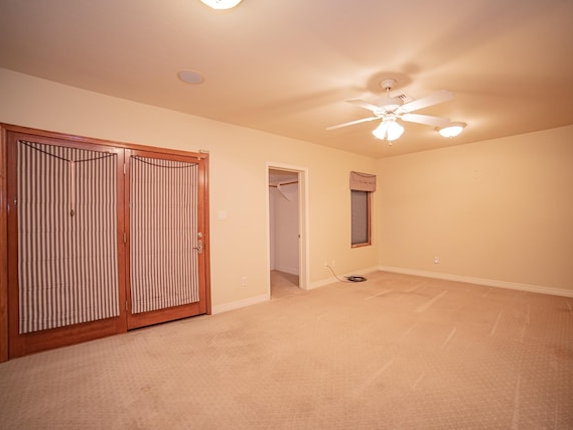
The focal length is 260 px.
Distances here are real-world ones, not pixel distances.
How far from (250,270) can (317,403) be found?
2.29m

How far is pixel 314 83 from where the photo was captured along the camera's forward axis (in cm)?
251

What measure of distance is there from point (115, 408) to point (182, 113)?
2978 millimetres

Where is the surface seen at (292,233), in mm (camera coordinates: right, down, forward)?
(158, 423, 6159)

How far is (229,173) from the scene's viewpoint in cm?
368

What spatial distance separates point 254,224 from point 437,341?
2673 mm

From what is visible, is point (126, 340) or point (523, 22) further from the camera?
point (126, 340)

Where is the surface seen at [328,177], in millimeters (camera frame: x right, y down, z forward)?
(825, -718, 5014)

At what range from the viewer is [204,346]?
2.61 m

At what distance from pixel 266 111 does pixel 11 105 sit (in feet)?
7.68

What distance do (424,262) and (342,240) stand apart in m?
1.80

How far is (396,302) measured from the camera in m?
3.76

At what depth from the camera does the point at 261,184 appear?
3.99 meters

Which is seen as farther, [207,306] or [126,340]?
[207,306]

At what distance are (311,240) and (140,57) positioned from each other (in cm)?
348

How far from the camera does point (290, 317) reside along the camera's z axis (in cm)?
332

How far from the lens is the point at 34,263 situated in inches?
98.3

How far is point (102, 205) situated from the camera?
2.83 metres

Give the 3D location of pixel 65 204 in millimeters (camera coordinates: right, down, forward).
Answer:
(-2144, -99, 2646)

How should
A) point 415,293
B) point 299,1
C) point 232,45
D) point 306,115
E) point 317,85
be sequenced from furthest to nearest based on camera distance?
point 415,293 → point 306,115 → point 317,85 → point 232,45 → point 299,1

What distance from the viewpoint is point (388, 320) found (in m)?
3.11

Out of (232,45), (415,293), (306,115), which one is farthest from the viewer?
(415,293)
